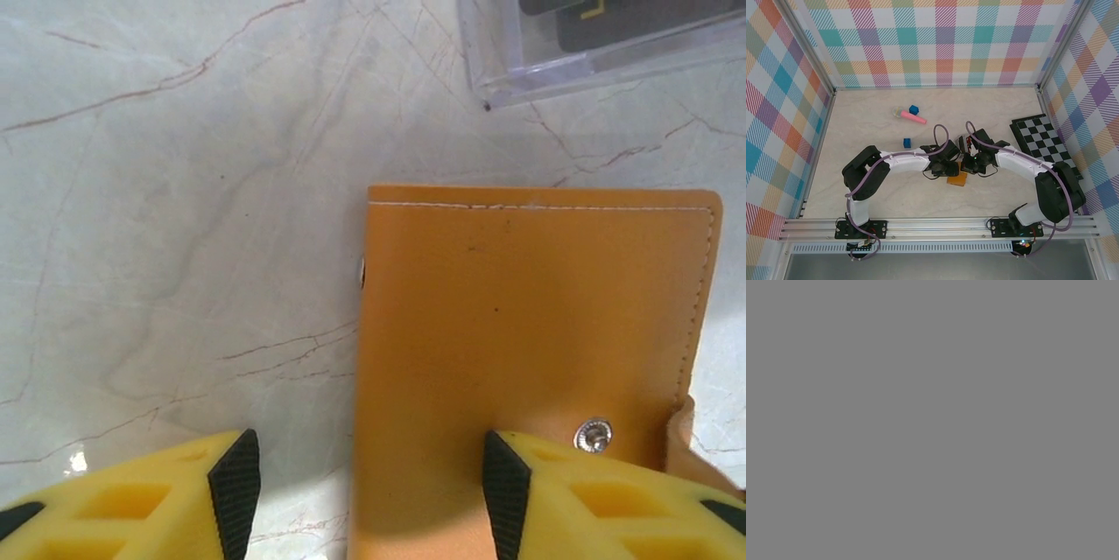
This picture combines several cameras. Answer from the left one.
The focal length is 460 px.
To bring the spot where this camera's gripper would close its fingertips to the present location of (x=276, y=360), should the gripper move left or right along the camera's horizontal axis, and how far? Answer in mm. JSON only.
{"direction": "left", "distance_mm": 18}

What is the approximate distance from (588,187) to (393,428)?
0.069 metres

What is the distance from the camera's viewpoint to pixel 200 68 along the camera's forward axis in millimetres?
75

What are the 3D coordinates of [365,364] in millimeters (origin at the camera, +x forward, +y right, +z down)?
(87, 0, 16)

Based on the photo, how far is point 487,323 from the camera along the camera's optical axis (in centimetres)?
8.7

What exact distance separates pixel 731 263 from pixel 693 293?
0.141 ft

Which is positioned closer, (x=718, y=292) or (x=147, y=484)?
(x=147, y=484)

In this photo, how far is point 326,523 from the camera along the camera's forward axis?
10.2 cm

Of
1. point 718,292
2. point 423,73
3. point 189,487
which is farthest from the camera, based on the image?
point 718,292

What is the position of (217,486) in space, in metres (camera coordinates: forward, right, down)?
(0.070, -0.023, 0.031)

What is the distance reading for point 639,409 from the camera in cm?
9.9

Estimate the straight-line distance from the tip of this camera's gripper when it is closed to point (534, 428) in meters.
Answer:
0.034

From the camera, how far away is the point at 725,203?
0.391 ft

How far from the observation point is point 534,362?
91 mm

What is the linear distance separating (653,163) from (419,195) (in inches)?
2.65

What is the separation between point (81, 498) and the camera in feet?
0.206

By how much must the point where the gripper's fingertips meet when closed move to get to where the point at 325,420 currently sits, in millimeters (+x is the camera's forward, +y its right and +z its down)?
(4, -10, -6)

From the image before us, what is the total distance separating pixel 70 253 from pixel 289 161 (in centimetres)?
4.0

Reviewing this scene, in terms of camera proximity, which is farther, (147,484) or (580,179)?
(580,179)

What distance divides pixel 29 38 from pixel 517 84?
0.280 ft

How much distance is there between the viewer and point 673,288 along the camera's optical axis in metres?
0.095

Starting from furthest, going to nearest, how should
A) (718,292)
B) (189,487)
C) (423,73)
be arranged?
(718,292) → (423,73) → (189,487)

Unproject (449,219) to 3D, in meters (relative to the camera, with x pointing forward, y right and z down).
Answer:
(0.081, 0.015, -0.011)

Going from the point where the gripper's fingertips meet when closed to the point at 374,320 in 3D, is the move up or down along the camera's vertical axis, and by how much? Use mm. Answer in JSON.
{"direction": "up", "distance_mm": 28}

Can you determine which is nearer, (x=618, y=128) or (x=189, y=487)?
(x=189, y=487)

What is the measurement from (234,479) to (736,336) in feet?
0.467

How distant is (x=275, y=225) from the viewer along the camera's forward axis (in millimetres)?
85
